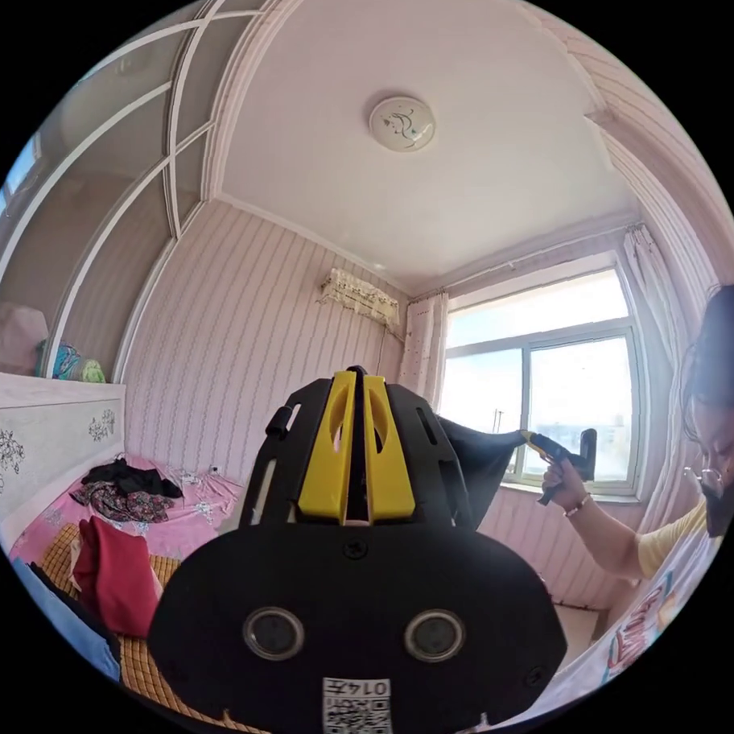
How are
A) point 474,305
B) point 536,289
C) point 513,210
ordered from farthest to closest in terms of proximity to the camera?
point 474,305
point 536,289
point 513,210

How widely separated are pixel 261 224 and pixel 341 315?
51.46 inches

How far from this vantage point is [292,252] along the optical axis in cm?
211.3

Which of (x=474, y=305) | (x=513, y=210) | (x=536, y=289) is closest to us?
(x=513, y=210)

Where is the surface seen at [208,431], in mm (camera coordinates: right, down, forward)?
(-1297, 526, 1543)

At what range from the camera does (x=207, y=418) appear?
155.1 centimetres

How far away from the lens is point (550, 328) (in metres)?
1.789

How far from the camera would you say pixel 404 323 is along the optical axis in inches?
109.85

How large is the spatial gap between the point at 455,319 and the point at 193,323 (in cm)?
275.1

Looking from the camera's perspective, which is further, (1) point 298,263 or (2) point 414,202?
(1) point 298,263

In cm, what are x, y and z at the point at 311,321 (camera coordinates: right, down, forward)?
(-53.7, -44.6, 215.6)

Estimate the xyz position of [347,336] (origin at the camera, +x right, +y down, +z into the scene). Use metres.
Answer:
(-0.204, -0.324, 2.353)

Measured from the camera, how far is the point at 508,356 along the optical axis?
6.880ft

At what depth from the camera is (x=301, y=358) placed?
2.060 m

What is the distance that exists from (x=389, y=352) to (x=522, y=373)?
1.470m

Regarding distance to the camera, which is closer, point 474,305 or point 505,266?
point 505,266

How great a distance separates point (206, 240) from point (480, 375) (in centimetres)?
311.2

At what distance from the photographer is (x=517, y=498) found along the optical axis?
1517mm

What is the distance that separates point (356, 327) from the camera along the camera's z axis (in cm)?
242.1

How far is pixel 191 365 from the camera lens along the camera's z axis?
5.007 ft

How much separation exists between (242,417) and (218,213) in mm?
2037

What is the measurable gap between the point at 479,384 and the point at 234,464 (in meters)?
2.504
